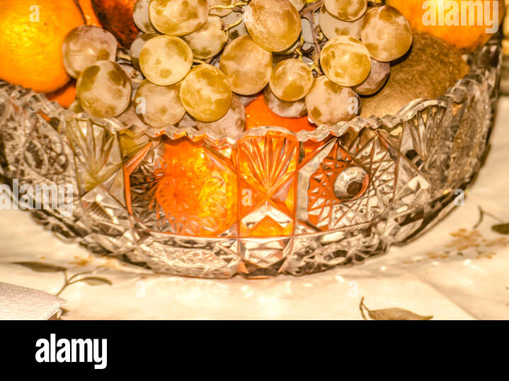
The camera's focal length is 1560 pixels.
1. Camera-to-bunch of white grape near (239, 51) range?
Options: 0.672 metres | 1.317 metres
0.672 metres
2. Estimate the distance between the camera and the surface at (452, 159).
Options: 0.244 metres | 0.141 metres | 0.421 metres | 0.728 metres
0.728 metres
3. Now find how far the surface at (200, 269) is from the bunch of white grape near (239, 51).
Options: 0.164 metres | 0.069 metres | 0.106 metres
0.106 metres
